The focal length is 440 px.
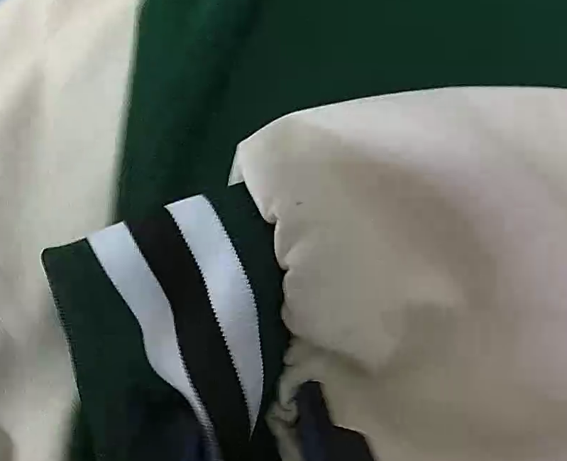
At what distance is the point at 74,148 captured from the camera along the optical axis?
0.425 feet

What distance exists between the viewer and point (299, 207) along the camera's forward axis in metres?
0.11

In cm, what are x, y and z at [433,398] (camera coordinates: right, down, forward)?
(4.1, 4.4, 10.6)

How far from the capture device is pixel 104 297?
0.308 feet

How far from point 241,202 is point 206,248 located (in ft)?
0.05

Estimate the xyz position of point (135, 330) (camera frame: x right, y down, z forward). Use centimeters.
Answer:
(-3.3, 2.2, 9.3)

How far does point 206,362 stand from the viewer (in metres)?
0.09

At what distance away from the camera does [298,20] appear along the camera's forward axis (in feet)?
0.46

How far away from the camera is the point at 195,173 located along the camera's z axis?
0.14 meters

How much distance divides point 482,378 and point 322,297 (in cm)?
5.2

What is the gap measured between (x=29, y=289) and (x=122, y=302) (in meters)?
0.05

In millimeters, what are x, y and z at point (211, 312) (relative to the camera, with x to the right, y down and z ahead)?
(-16, 18, 96)

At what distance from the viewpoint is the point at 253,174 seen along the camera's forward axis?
11.0 cm

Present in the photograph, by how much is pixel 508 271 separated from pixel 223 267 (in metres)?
0.08

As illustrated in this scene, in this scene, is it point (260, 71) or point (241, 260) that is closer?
point (241, 260)

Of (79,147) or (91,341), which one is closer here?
(91,341)

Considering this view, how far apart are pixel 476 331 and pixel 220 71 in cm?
11.3

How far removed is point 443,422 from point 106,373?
89mm

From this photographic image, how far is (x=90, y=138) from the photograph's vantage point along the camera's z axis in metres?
0.13

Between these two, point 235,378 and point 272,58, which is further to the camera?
point 272,58

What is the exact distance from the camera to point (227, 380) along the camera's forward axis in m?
0.10
